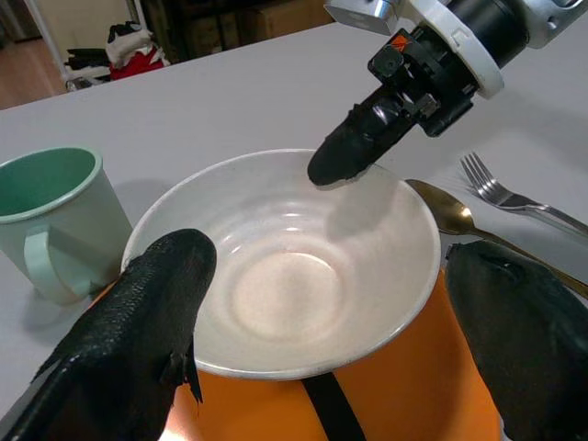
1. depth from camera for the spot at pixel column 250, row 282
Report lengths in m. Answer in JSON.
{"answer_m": 0.247}
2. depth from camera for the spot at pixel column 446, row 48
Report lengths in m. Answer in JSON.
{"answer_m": 0.174}
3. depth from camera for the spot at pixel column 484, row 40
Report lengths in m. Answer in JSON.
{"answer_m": 0.172}
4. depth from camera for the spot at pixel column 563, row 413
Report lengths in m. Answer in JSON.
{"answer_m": 0.062}
